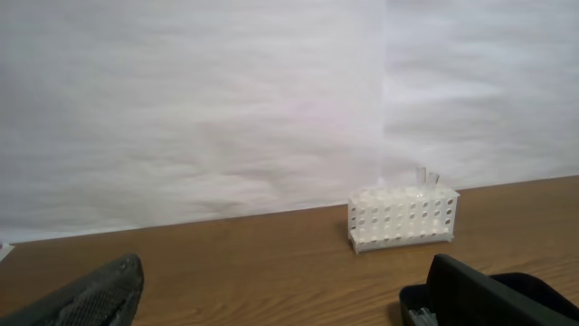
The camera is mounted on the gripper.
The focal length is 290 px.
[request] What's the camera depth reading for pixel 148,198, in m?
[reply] About 0.630m.
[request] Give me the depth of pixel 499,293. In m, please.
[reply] Close to 0.067m.
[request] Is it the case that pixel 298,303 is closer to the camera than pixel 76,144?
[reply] Yes.
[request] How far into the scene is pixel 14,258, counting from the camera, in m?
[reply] Looks like 0.579m.
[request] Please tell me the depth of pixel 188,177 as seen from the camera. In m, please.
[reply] Pixel 188,177 sits about 0.624m away.
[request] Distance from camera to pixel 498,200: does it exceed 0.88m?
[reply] No.
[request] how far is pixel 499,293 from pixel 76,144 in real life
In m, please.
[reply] Estimated: 0.689m.
